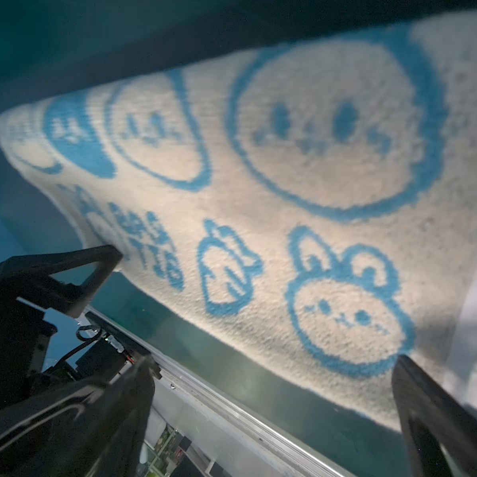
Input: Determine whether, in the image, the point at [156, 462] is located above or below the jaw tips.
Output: below
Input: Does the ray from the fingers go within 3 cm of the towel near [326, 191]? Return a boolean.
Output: false
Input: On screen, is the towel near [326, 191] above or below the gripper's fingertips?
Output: above
